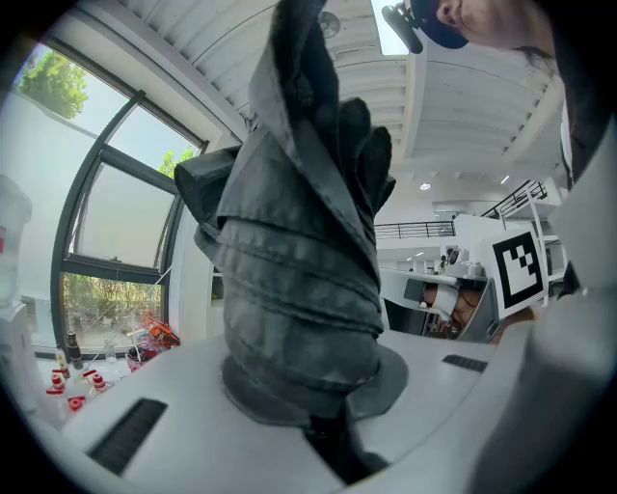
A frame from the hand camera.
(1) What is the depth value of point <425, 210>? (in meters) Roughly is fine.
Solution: Approximately 5.4 meters
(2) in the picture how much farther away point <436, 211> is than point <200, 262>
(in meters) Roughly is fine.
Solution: Approximately 4.4 meters
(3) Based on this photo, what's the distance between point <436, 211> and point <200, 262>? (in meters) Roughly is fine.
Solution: Approximately 7.9 meters
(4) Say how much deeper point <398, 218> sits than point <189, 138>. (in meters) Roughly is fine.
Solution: Approximately 4.8 meters
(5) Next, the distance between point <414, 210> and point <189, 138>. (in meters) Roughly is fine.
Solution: Approximately 7.5 meters
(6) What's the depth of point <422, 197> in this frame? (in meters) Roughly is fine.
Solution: Approximately 5.4 meters
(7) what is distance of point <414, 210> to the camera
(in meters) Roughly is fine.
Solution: Approximately 5.6 meters
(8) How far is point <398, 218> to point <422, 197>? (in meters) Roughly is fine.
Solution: Approximately 1.6 meters
